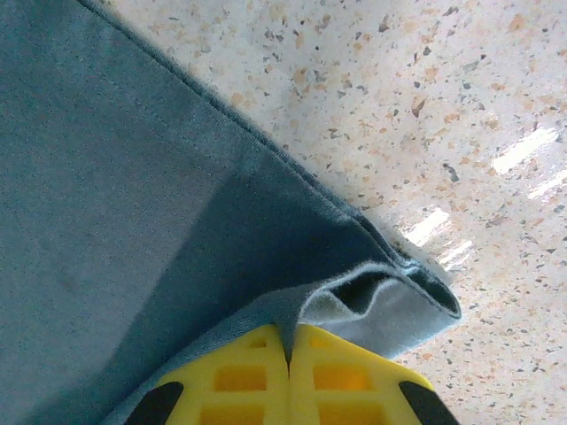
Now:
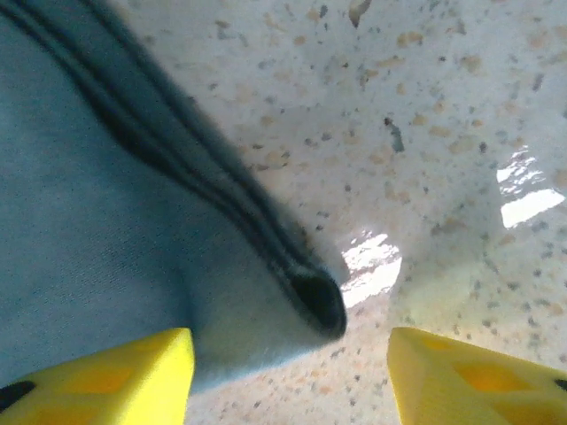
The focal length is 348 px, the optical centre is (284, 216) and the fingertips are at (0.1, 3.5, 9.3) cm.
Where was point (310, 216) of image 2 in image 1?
[401, 232]
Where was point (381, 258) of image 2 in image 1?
[455, 249]
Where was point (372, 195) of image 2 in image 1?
[442, 210]
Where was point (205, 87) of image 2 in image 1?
[323, 167]
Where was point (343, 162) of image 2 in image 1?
[419, 194]
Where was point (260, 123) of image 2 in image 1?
[362, 181]
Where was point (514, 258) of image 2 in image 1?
[547, 231]
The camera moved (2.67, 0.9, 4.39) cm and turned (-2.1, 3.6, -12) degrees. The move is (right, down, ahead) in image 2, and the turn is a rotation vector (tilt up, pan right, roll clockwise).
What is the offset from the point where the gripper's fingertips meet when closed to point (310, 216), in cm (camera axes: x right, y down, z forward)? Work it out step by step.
In image 1: (401, 232)
Lens distortion: small
Corrected for the turn = (401, 232) rotated by (2.1, -3.6, 12) degrees = (373, 240)
Shift in x = 373 - 310 = 63 px
Pixels from centre = 373 - 284 = 89 px
Depth = (focal length * move right - pixels from centre * move ahead) / shift = (348 * 2.67 - 89 * 4.39) / 63 = (929.16 - 390.71) / 63 = 538.45 / 63 = 8.5 cm
Right of the camera = (x - centre x) * depth / focal length = (310 - 284) * 8.5 / 348 = 0.6 cm
Down from the camera = (y - centre y) * depth / focal length = (216 - 216) * 8.5 / 348 = 0.0 cm
From the fingertips = (right, down, depth) - fingertips = (0.6, 0.0, 8.5) - (0.1, 3.5, 9.3) = (0.5, -3.5, -0.8) cm
Would the fingertips close on that exact spot? no
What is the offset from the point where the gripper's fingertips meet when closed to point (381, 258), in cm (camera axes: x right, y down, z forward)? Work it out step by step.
In image 1: (455, 249)
Lens distortion: small
Corrected for the turn = (455, 249) rotated by (2.1, -3.6, 12) degrees = (419, 267)
Shift in x = 419 - 381 = 38 px
Pixels from centre = 419 - 284 = 135 px
Depth = (focal length * move right - pixels from centre * move ahead) / shift = (348 * 2.67 - 135 * 4.39) / 38 = (929.16 - 592.65) / 38 = 336.51 / 38 = 8.9 cm
Right of the camera = (x - centre x) * depth / focal length = (381 - 284) * 8.9 / 348 = 2.5 cm
Down from the camera = (y - centre y) * depth / focal length = (258 - 216) * 8.9 / 348 = 1.1 cm
From the fingertips = (right, down, depth) - fingertips = (2.5, 1.1, 8.9) - (0.1, 3.5, 9.3) = (2.4, -2.4, -0.4) cm
Would the fingertips close on that exact spot? no
